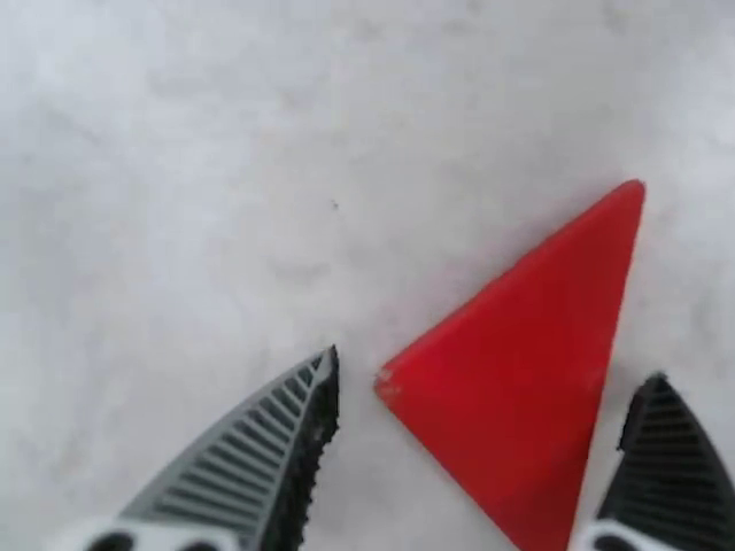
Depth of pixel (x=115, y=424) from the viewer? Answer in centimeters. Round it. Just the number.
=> 13
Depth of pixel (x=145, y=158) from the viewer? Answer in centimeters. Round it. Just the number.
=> 12
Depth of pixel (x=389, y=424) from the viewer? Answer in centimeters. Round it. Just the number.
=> 13
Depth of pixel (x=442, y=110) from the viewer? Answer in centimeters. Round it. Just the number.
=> 11
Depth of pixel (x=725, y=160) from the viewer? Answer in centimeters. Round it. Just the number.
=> 11
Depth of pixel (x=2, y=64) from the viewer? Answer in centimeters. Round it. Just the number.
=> 11
